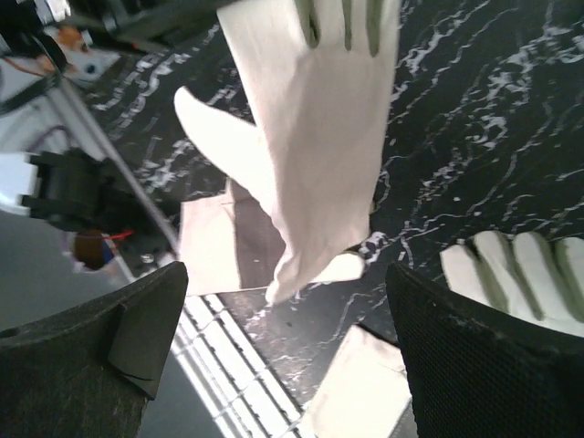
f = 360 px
Seen from the camera, the surface at 439,239 lies at a depth of 15.7 inches.
From the camera's viewpoint, the farther of the surface at 360,134 and the surface at 508,21 is the surface at 508,21.
The real-world distance between the surface at 360,134 and the surface at 56,297 is approximately 20.8 inches.
